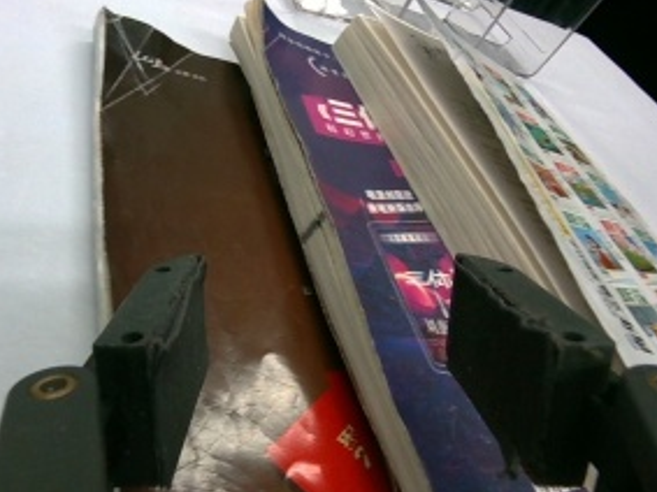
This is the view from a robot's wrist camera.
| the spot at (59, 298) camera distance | 131 mm. |
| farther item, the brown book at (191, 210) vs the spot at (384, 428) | The brown book at (191, 210). |
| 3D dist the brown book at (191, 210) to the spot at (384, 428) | 93 mm. |
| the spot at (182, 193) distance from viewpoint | 171 mm. |
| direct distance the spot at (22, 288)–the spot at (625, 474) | 136 mm. |
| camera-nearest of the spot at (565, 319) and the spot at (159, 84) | The spot at (565, 319). |
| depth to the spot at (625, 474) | 66 mm. |
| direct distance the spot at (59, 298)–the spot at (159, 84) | 107 mm. |
